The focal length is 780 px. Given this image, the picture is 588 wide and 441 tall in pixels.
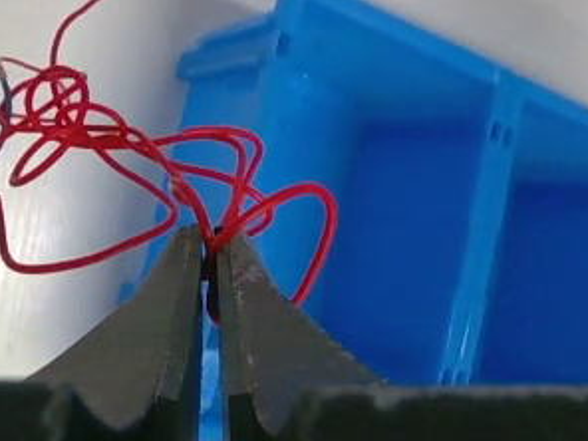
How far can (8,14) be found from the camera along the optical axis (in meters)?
0.39

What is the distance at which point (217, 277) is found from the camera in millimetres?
119

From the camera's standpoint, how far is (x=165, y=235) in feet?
1.46

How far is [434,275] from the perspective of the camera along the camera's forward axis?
44.2 cm

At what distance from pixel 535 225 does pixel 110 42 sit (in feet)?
1.10

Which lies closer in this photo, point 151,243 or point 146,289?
point 146,289

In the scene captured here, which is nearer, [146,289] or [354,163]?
[146,289]

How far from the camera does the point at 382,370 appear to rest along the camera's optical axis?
1.501 feet

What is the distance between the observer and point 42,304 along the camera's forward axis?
413 mm

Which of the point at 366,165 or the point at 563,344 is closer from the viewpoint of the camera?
the point at 366,165

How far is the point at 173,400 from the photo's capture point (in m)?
0.07

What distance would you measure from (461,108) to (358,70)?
62mm

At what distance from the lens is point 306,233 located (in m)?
0.50

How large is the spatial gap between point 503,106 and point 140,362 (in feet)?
1.26

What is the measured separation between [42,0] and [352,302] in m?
0.25

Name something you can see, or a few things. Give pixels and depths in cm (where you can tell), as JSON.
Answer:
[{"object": "blue bin", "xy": [414, 221], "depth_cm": 46.2}, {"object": "curly red wire", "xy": [62, 118]}]

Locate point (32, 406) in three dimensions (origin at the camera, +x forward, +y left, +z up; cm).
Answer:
(3.3, 1.1, -0.8)

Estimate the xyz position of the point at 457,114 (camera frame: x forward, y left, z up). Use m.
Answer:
(0.450, -0.092, 0.061)
